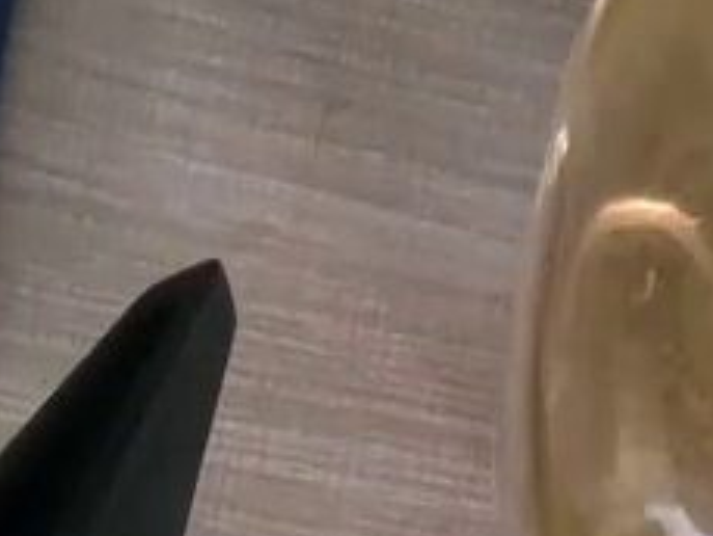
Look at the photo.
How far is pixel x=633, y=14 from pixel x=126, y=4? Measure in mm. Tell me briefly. 101 millimeters or so.
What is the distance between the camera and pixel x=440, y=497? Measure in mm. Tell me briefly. Approximately 198 millimeters.
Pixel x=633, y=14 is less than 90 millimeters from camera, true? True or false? false
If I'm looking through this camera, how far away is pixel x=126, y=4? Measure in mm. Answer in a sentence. It's about 218 millimeters away.
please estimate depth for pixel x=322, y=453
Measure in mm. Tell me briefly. 201 millimeters.
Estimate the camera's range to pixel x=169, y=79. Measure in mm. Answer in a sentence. The depth is 215 millimeters.
